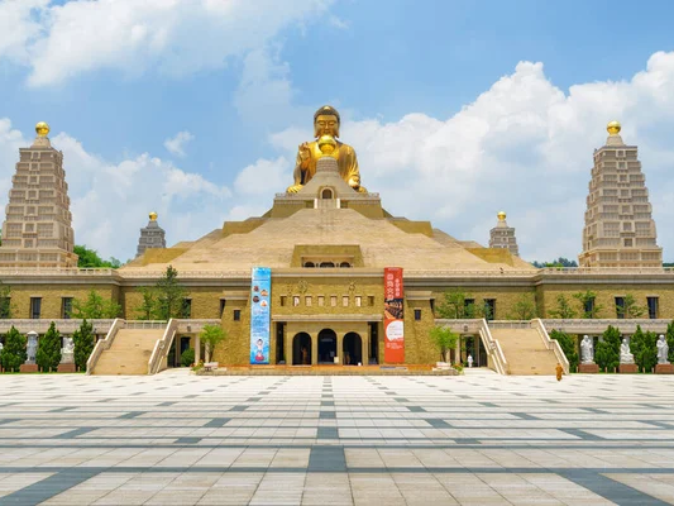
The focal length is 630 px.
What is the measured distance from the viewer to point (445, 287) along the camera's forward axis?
54000 millimetres

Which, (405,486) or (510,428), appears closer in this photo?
(405,486)

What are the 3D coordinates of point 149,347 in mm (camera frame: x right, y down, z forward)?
(-12980, 6535, 43866)

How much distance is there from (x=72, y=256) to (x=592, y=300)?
1893 inches

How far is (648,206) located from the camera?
60608mm

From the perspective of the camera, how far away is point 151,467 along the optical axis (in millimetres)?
10468

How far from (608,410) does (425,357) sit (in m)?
27.8

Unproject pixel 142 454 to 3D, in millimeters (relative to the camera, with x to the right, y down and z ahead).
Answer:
(-3592, 3721, 11665)

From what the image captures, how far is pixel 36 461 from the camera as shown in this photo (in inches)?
435

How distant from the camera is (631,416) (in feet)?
59.1

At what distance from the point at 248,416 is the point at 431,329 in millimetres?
30748

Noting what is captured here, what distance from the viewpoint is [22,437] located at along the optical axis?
14.0 meters

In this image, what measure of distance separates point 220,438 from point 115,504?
5.77m

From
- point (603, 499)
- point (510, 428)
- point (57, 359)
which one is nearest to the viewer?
point (603, 499)

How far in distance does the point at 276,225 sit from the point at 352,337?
1885 cm

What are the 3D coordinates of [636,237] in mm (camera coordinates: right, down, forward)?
(28195, -1484, 60122)

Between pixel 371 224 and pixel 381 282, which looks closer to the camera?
pixel 381 282

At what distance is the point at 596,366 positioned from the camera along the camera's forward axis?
140 ft

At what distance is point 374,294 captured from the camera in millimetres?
47916

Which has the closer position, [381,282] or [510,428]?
[510,428]

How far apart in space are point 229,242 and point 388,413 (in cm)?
4605

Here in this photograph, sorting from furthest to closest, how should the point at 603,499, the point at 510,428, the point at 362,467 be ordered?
the point at 510,428 > the point at 362,467 > the point at 603,499

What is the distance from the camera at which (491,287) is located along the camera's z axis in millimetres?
54332
